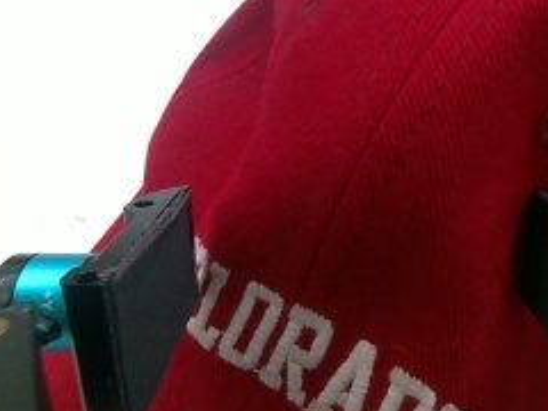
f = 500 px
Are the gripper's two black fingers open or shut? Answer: Open
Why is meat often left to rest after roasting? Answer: Resting helps the meat hold on to its juices when it is sliced.
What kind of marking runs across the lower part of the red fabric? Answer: White embroidered letters
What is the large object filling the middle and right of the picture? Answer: It is a red cap with stitched lettering.
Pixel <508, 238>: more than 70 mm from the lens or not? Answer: Yes
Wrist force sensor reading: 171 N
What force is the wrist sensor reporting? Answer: 171 N
